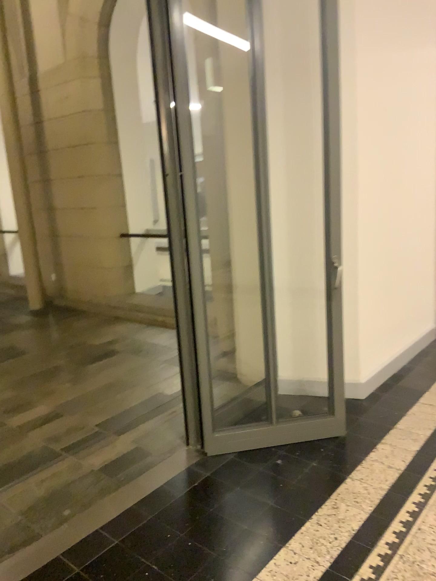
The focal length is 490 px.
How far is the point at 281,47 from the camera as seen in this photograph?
9.52ft

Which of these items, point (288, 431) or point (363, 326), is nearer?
point (288, 431)

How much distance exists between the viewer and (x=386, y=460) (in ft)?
8.40

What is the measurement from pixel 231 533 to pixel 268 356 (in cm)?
95

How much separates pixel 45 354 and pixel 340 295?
3.21m

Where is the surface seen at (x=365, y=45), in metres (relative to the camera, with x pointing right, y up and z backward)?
(1.00, 1.62, -3.29)

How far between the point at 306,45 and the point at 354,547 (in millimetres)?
2693

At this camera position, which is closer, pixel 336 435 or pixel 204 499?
pixel 204 499

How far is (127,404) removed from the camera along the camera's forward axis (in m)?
3.49

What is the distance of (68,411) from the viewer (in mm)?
3441

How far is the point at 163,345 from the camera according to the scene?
4.68 m

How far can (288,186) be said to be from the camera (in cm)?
304

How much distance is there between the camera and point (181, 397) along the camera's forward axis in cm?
281

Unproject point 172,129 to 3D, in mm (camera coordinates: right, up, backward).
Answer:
(-226, 787, -2471)

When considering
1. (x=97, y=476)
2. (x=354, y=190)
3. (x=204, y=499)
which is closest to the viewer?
(x=204, y=499)

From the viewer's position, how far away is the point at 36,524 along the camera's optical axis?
7.41 ft

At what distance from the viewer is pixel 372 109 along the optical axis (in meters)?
3.29

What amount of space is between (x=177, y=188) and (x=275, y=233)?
2.12ft

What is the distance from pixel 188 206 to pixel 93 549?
5.36ft

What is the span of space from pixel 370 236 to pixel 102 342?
2.88 m

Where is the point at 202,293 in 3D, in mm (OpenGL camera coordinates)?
(-80, -46, -2605)

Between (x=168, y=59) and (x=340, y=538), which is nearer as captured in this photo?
(x=340, y=538)

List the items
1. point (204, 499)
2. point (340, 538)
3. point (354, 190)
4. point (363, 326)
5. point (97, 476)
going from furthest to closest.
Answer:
point (363, 326), point (354, 190), point (97, 476), point (204, 499), point (340, 538)
